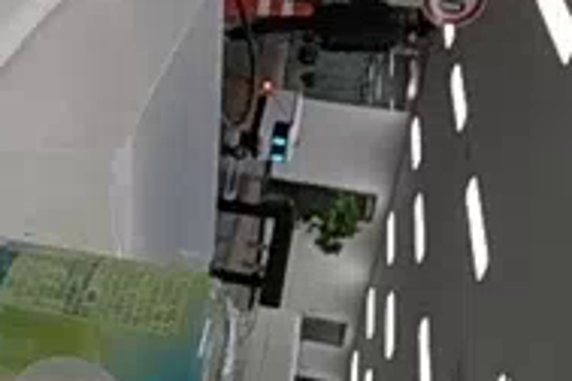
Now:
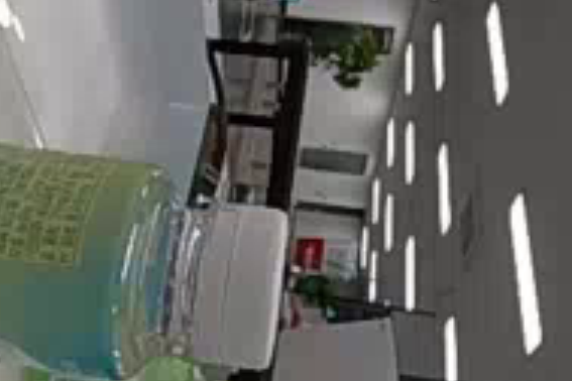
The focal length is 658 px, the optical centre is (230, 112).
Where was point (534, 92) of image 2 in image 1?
[514, 269]
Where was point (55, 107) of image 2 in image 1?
hidden
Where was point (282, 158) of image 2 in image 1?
hidden
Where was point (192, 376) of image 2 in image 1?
out of view
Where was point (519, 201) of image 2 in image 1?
out of view
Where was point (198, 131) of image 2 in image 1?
hidden
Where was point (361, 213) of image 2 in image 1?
out of view
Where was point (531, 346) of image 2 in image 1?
out of view
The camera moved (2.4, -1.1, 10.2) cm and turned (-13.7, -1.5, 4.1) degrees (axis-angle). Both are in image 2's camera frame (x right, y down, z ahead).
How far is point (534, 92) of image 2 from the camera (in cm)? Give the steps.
In image 1: (514, 269)
Lens distortion: small
With the camera's turn undone = (514, 269) rotated by (13.7, 1.5, -4.1) degrees = (532, 89)
Disparity in y = 89 - 92 = -3 px, too small to triangulate
Depth ≈ 500.3 cm
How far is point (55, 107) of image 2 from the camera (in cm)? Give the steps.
In image 1: hidden, so can't triangulate
Depth ≈ 46.2 cm
